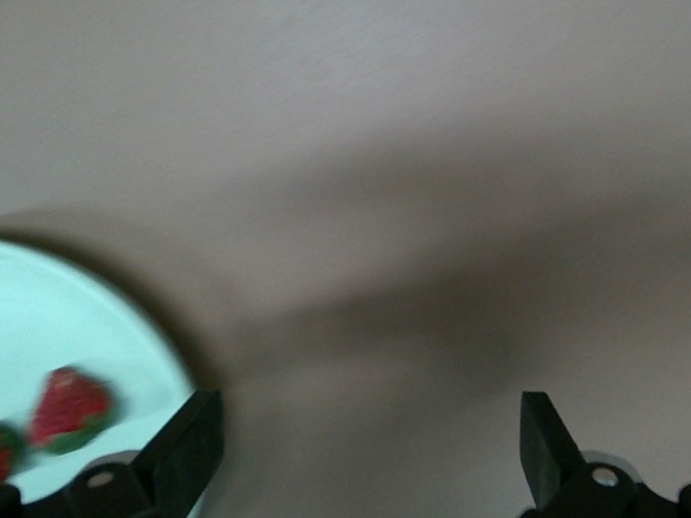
is the gripper right of the pale mint-green plate at 52,315
[a] No
[b] Yes
b
Lateral offset, tool tip to the red strawberry at 76,410?
[a] right 14.1 cm
[b] left 14.1 cm
b
What is the up/down distance the TCP must travel in the tool frame to align with the pale mint-green plate at 52,315?
up 0.6 cm
How much further along its pointing direction must the tool tip go to reach the level of the pale mint-green plate at 52,315?
[a] 13.0 cm
[b] 7.4 cm
b
Along the gripper frame's vertical axis, how far is the red strawberry at 76,410 from where the gripper points?
[a] up 3.5 cm
[b] down 3.5 cm
b
